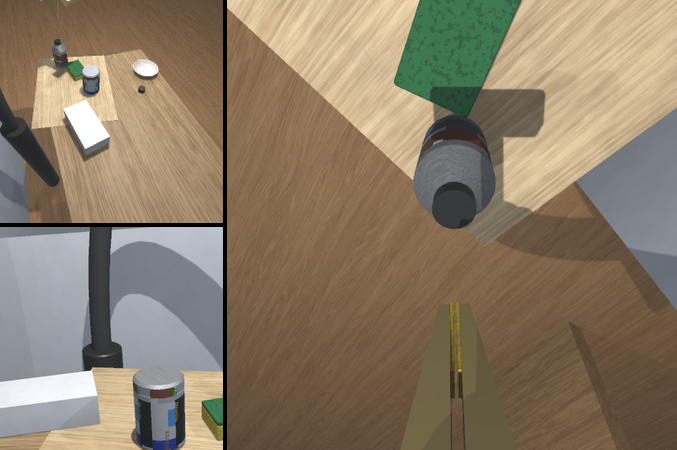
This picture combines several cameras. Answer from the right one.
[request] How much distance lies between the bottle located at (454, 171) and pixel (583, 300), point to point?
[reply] Close to 4 feet.
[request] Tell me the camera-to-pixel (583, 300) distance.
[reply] Roughly 5 feet.
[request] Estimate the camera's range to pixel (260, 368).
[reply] 5 feet, roughly.
